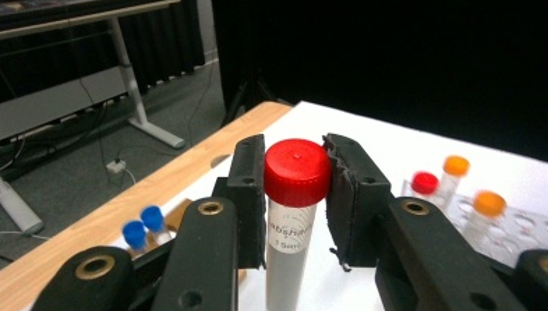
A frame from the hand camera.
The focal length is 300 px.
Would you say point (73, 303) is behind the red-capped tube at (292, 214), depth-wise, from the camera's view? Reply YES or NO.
NO.

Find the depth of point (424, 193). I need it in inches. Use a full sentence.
Point (424, 193) sits 10.3 inches from the camera.

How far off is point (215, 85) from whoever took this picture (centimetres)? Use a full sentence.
From the viewpoint of this photo, point (215, 85) is 233.9 centimetres away.

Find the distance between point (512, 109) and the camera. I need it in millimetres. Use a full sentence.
From the lens, point (512, 109) is about 873 millimetres away.

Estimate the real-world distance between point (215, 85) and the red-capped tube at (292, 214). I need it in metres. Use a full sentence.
The distance separating point (215, 85) and the red-capped tube at (292, 214) is roughly 2.366 metres.

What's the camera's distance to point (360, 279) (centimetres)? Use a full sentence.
Looking through the camera, point (360, 279) is about 32.5 centimetres away.

